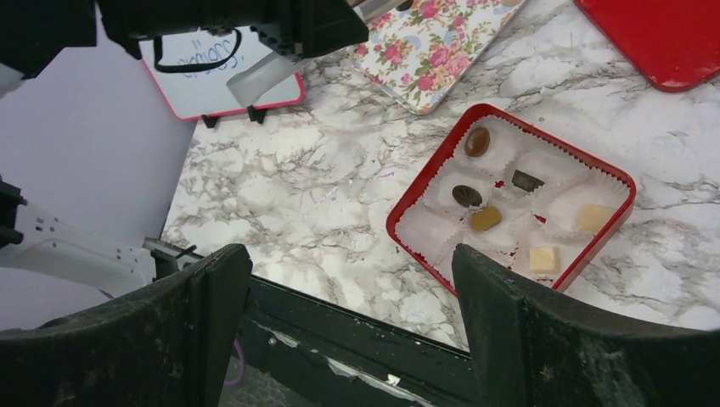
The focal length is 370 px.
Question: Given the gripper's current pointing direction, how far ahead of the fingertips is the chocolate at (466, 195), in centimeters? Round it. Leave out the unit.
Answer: 21

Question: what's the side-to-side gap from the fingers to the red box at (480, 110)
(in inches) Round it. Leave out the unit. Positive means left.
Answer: -6

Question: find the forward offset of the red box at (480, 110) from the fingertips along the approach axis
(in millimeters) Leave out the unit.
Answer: 267

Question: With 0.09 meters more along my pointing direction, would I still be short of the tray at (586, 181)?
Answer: yep

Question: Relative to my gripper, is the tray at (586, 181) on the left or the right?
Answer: right

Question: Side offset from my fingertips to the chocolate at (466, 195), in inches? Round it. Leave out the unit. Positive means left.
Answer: -5

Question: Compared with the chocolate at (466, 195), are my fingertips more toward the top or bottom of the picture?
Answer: bottom

